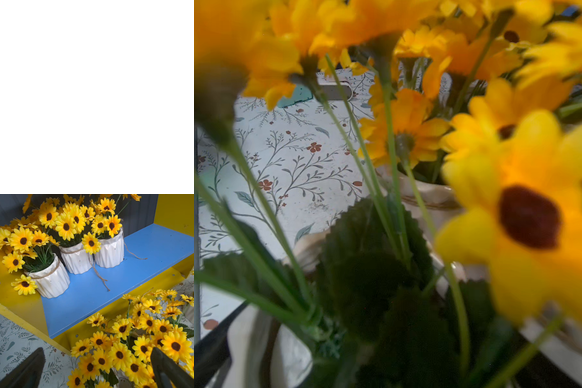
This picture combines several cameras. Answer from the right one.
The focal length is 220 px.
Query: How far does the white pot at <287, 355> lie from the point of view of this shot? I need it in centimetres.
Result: 7.2 centimetres.
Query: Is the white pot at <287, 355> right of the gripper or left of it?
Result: Left.
